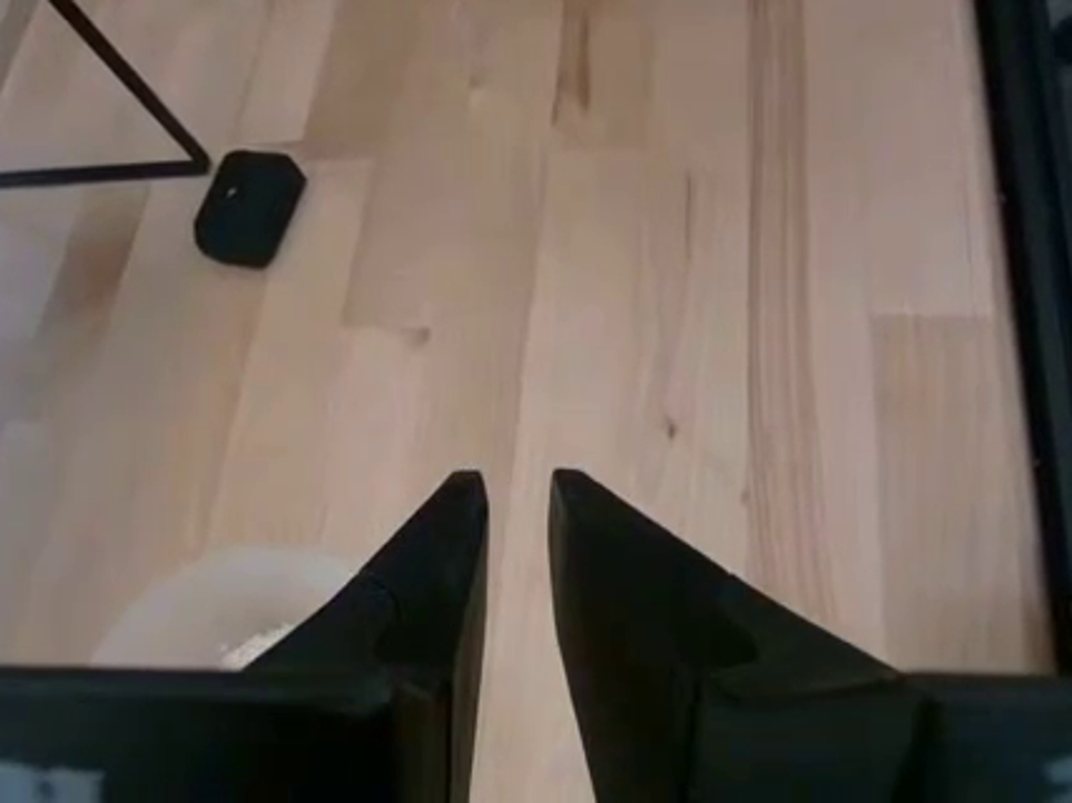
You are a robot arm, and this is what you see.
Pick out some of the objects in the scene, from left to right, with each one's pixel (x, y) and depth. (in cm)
1. white bowl: [199, 616], 32.1 cm
2. black plastic block: [252, 199], 42.4 cm

